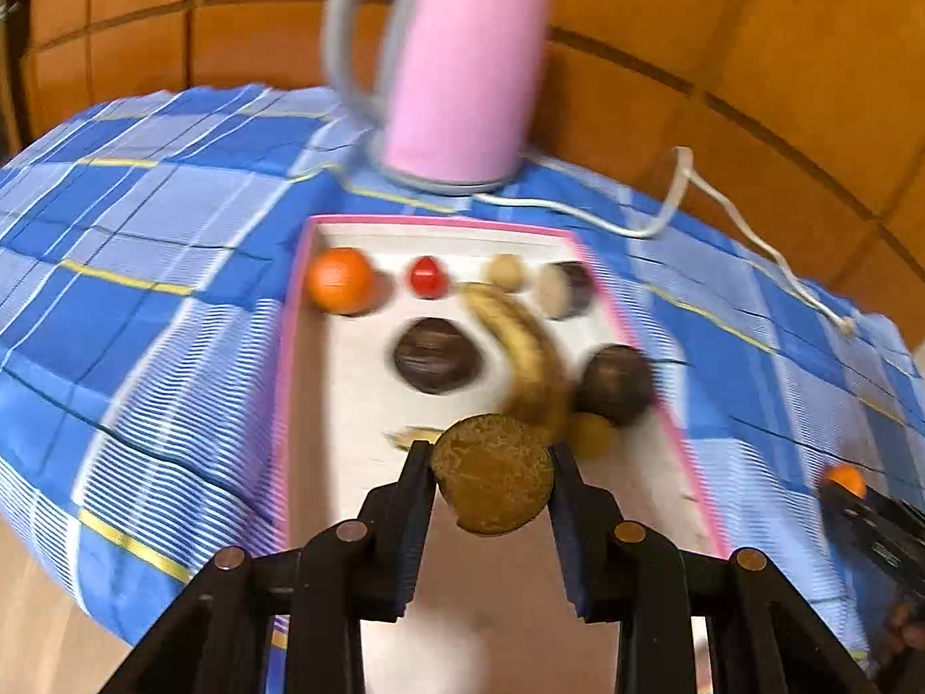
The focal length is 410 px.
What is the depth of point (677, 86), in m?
0.394
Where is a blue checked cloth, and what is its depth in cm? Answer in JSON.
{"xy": [173, 247], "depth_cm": 23.7}
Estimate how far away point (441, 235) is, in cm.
27.3
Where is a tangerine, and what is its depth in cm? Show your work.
Pixel: (340, 277)
Edges: (340, 247), (340, 314)
Size in pixels = 314 - 247 = 67 px
Real size ≈ 3.7 cm
Distance = focal length × real size / size in pixels = 410 × 3.7 / 67 = 22.6 cm
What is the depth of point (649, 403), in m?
0.206
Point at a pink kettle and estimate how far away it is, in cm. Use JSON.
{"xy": [448, 110], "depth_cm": 28.9}
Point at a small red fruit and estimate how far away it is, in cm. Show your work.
Pixel: (429, 280)
Edges: (417, 258), (437, 297)
Size in pixels = √((437 - 417)² + (297 - 258)²) = 44 px
Real size ≈ 2.7 cm
Distance = focal length × real size / size in pixels = 410 × 2.7 / 44 = 25.2 cm
